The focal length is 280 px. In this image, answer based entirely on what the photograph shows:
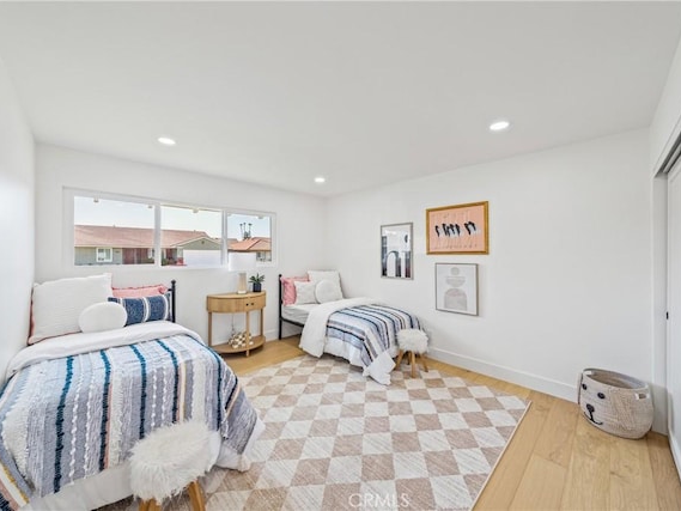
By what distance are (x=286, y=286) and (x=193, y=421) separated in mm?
2769

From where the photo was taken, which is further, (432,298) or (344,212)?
(344,212)

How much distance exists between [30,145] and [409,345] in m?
3.81

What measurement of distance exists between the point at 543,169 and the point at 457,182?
2.71 ft

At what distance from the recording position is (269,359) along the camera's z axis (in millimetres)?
3472

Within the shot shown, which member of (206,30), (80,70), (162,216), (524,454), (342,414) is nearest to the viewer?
(206,30)

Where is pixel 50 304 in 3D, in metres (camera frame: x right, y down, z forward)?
(-2.27, 0.39, 2.24)

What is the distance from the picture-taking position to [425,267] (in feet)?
11.7

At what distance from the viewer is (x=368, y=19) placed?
47.9 inches

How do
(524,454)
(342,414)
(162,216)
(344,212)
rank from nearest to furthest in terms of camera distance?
(524,454) < (342,414) < (162,216) < (344,212)

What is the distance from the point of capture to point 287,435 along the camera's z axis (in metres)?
2.04

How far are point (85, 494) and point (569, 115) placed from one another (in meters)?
3.65

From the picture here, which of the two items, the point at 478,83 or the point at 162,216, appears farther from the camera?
the point at 162,216

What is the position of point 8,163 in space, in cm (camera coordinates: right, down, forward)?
(-193, -54, 166)

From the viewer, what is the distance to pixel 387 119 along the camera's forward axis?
210cm

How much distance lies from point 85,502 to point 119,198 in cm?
273

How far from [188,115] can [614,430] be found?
12.5ft

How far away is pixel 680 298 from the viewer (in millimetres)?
1695

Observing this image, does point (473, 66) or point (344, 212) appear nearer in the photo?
point (473, 66)

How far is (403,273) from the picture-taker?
3.79 meters

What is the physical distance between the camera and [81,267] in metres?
2.83

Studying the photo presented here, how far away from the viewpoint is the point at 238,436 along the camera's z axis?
5.73ft

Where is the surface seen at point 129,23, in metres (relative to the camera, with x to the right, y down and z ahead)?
(-0.93, -1.02, 1.25)
